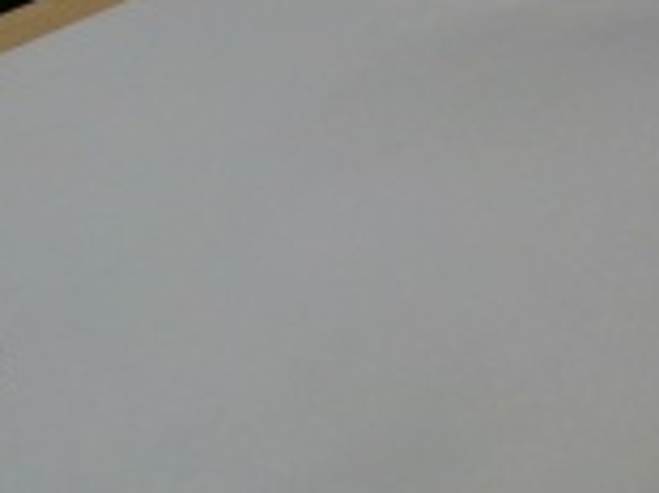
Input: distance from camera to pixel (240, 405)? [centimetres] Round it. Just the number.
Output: 25
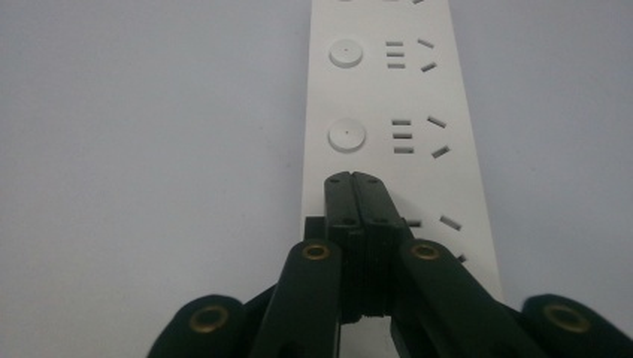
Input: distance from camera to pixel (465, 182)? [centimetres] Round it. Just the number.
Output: 12
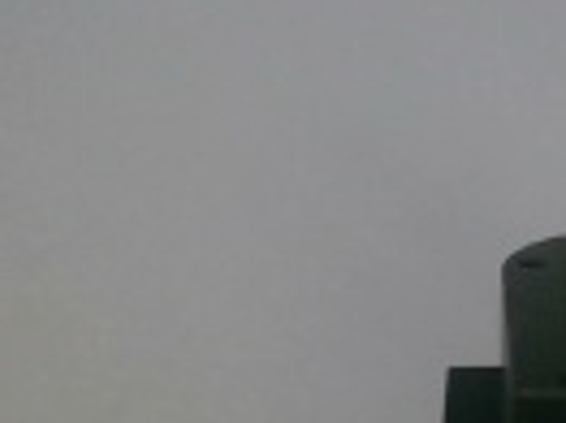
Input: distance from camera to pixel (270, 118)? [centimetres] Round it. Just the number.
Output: 29
